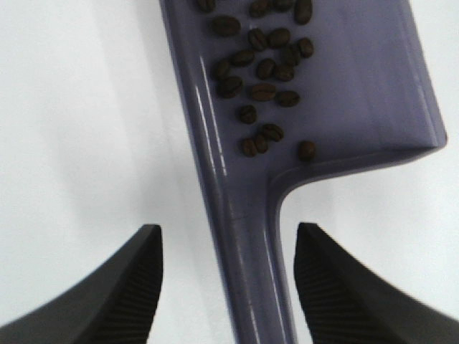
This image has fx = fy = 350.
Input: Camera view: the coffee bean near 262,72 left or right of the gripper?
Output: My answer: right.
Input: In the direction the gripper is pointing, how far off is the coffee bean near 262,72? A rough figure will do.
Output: Estimated 6 centimeters.
